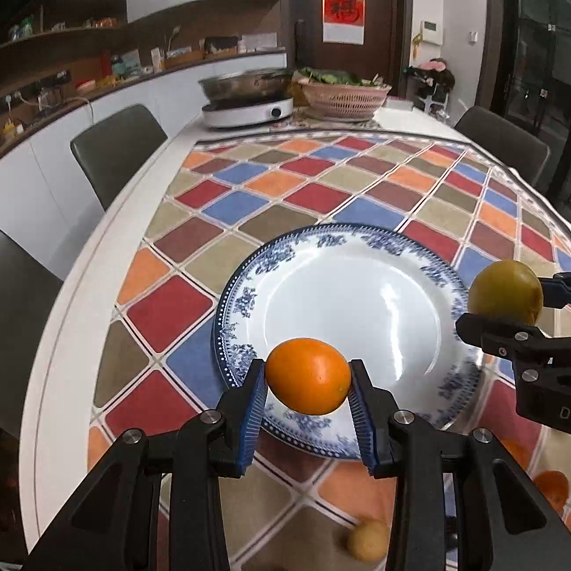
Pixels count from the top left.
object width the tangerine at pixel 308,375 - 1.4 inches.
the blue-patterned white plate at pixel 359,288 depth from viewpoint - 9.1 inches.
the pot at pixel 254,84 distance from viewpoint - 18.4 inches.
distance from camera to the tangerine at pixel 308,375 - 3.7 inches.
